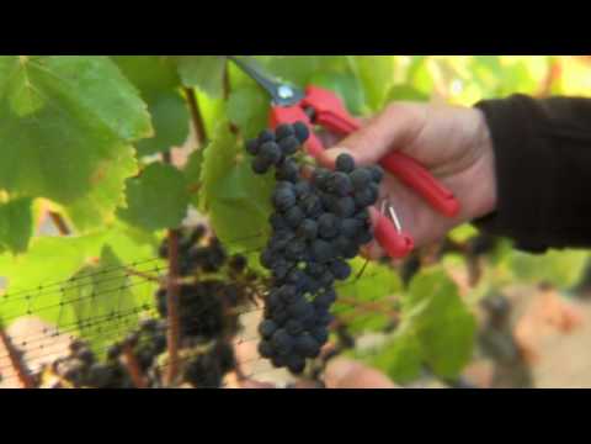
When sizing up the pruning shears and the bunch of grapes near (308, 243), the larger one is the pruning shears.
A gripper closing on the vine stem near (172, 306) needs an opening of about 0.3 inches.
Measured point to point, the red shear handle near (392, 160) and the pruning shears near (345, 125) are 1.8 inches apart.
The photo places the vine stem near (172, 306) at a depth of 30.8 inches.
